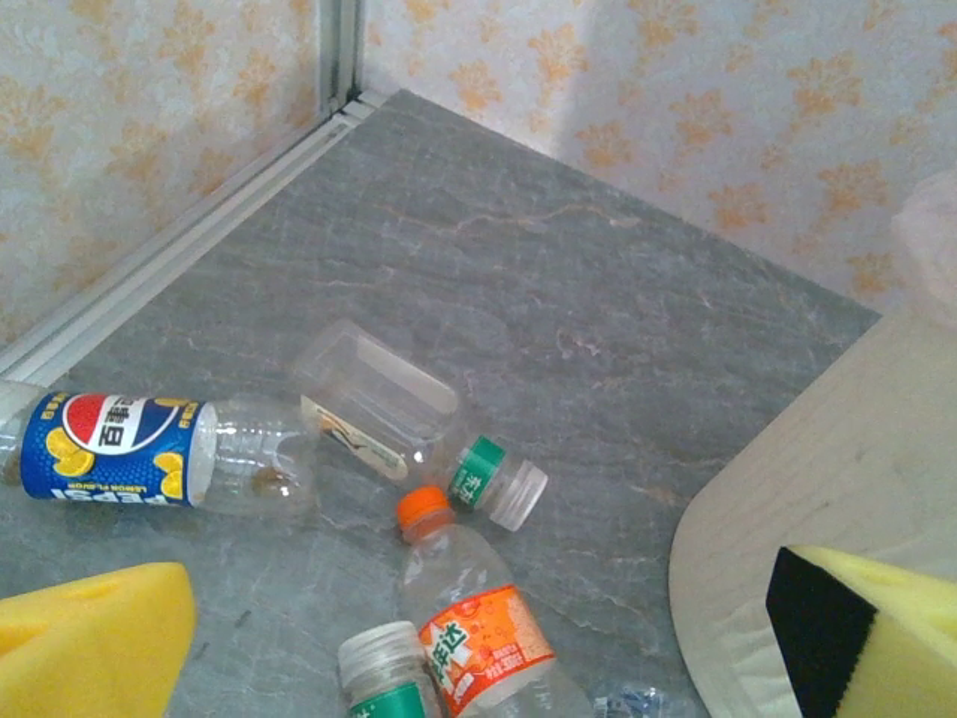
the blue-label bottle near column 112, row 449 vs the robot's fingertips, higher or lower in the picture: Higher.
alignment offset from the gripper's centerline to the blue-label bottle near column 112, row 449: Left: 18 cm; down: 9 cm.
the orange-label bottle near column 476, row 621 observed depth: 28 cm.
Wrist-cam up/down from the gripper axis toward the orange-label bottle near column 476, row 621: Down.
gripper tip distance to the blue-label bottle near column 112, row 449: 27 cm.
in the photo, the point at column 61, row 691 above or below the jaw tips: Below.
